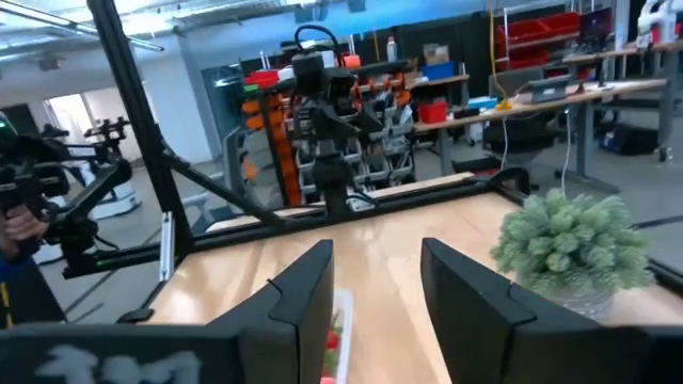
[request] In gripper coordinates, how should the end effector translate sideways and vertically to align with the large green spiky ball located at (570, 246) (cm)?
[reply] 20.8 centimeters right, 10.9 centimeters down
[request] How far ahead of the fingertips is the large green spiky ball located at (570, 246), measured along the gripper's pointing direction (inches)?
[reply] 7.7 inches
